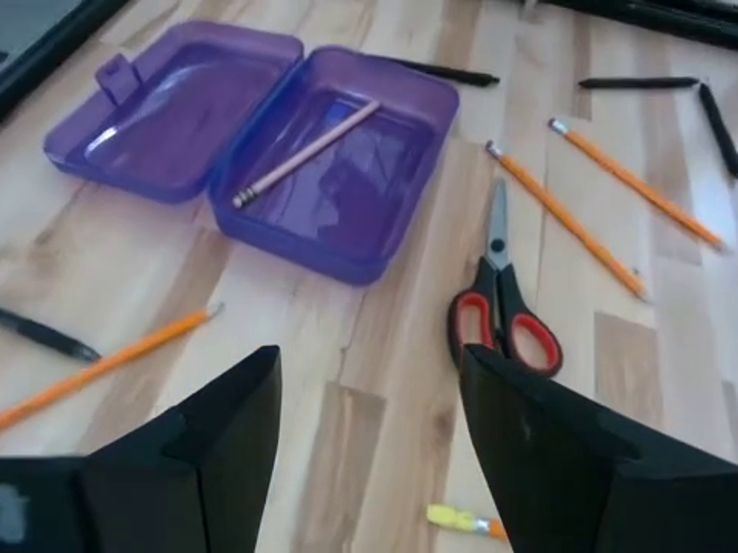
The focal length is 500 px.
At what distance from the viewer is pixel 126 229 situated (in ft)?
1.134

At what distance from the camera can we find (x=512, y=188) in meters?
0.436

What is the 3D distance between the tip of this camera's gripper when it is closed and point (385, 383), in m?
0.211

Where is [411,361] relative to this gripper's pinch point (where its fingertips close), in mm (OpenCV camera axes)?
(25, 35, 217)

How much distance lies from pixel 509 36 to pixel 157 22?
0.383 m

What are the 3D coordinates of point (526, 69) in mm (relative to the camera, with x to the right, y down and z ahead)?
(166, -220, 543)

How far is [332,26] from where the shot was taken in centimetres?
53.3

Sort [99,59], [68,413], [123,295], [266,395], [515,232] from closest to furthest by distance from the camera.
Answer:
[266,395], [68,413], [123,295], [515,232], [99,59]

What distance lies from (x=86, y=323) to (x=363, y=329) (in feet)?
0.584

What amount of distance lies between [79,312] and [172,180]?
0.414ft

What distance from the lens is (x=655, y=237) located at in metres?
0.430

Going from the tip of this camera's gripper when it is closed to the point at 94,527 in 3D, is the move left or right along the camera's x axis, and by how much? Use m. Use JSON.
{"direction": "left", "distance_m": 0.022}

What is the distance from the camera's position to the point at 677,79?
56.6 centimetres

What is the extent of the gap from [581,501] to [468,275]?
31.2 cm

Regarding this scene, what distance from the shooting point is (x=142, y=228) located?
348mm

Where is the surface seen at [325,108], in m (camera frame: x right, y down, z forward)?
(-0.041, -0.153, 0.452)

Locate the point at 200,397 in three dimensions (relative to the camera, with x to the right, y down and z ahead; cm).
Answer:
(-2.7, 1.9, 7.7)

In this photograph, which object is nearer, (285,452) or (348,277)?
(285,452)

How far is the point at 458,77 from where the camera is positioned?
0.508 meters

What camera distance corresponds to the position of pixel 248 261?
0.348 meters

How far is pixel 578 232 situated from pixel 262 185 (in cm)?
25.5

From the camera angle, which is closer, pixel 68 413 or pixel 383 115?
pixel 68 413

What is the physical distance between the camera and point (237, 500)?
69 mm

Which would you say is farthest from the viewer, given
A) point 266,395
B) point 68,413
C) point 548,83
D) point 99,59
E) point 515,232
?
point 548,83

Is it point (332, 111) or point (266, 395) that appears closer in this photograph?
point (266, 395)

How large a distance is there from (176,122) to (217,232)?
0.415ft

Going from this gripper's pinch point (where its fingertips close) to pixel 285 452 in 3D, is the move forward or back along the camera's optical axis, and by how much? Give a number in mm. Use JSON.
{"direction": "forward", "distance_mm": 171}
